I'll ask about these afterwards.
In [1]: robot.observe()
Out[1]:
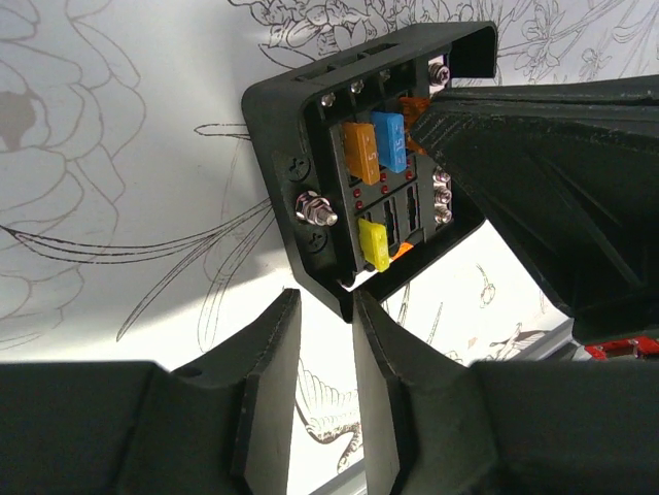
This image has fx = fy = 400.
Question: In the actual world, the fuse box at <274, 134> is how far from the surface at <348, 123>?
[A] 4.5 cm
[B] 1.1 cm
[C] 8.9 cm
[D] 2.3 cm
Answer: [D]

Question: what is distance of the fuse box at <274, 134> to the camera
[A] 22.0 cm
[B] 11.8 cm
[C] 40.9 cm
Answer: [B]

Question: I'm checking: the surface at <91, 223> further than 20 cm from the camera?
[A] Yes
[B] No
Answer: [B]

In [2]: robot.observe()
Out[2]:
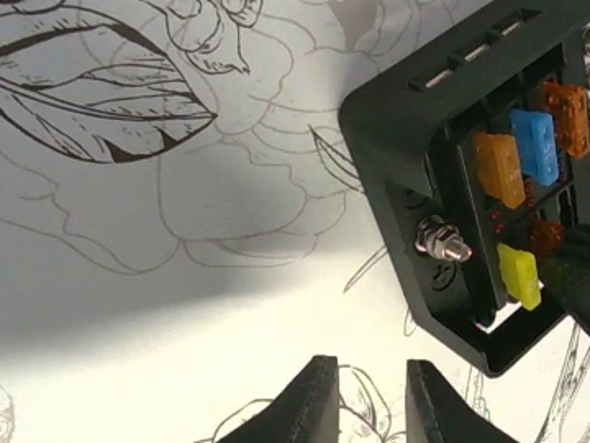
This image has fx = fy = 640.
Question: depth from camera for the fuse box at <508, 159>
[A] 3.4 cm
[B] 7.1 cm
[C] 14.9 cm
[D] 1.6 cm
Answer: [C]

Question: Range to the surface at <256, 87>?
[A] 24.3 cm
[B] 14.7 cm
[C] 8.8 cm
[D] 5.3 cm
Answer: [B]

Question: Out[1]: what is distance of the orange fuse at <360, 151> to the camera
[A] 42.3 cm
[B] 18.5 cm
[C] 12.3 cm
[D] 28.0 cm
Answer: [C]

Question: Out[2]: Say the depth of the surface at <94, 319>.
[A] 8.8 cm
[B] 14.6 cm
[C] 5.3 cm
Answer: [B]

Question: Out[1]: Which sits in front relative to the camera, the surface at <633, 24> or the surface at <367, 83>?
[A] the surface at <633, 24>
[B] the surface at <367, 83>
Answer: [B]

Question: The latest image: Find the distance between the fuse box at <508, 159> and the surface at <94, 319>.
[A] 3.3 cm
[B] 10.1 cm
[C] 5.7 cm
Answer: [B]

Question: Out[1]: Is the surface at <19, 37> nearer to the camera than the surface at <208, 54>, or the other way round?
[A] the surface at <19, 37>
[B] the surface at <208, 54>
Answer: [A]

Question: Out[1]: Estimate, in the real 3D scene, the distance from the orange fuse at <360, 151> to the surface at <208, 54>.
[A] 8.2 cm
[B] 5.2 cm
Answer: [B]

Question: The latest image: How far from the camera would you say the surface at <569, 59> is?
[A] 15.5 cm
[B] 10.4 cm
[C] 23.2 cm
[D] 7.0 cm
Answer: [A]

